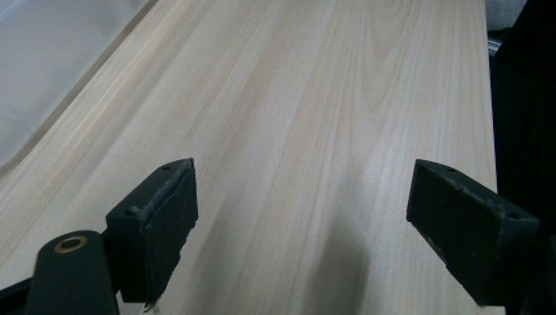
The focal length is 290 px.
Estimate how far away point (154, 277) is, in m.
0.067
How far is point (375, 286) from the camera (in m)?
0.115
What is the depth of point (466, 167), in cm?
14.6
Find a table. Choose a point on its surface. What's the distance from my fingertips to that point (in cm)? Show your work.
Where the fingertips would meet: pixel (302, 176), depth ≈ 11.4 cm
Table: pixel (314, 99), depth ≈ 15.5 cm
Ahead = object depth - fingertip depth = 15.5 - 11.4 = 4.1 cm
Right of the fingertips ≈ 1.0 cm
Down from the fingertips ≈ -3.9 cm
Distance = √(ahead² + right² + down²) = √(4.1² + 1.0² + (-3.9)²) = 5.7 cm
